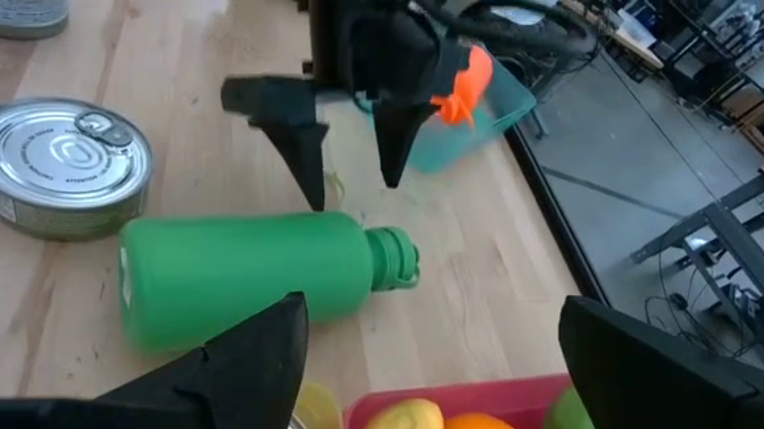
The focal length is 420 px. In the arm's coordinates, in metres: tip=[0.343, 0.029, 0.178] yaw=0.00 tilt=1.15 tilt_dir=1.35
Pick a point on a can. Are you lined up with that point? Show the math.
Can: at (61, 152)
Spot straight below the gripper: (311, 423)
Error right in the picture ≈ -0.157 m
Error up in the picture ≈ 0.138 m
Picture right, in the arm's axes = (cos(yaw), sin(yaw)) = (cos(0.00), sin(0.00)) = (1.000, 0.000)
Picture up, in the arm's axes = (-sin(yaw), cos(yaw)) = (0.000, 1.000)
Move = error right × picture right + error up × picture up = -0.157 × (1.000, 0.000) + 0.138 × (0.000, 1.000) = (-0.157, 0.138) m
Target = tip + move = (0.343, 0.029) + (-0.157, 0.138) = (0.186, 0.167) m
Length of the move = √((-0.157)² + 0.138²) = 0.209 m
Lined up (within 0.02 m)? 0.209 ≥ 0.02, so no
